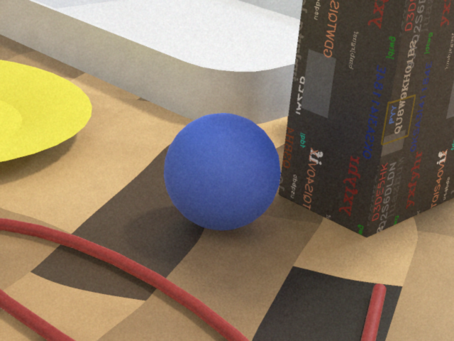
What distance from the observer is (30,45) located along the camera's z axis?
69.4 cm

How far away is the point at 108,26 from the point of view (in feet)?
2.487

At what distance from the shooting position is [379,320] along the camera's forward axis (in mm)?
379

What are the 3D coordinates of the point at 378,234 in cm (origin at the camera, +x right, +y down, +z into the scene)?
(7.6, 3.2, 46.1)

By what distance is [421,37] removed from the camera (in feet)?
1.394

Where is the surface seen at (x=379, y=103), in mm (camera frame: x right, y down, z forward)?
(72, -32, 430)

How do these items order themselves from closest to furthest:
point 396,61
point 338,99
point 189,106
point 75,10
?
point 396,61 → point 338,99 → point 189,106 → point 75,10

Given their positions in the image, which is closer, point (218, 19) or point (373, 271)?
point (373, 271)

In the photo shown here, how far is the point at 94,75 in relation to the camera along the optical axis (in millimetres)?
646

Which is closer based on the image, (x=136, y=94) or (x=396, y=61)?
(x=396, y=61)

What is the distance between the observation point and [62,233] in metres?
0.419

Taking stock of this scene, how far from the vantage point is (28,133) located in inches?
20.32

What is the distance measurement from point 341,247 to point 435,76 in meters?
0.096

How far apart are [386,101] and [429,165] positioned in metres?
0.064

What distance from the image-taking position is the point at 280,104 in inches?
23.52

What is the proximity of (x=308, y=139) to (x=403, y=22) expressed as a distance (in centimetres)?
8.5

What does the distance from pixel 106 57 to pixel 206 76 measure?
9.6 centimetres
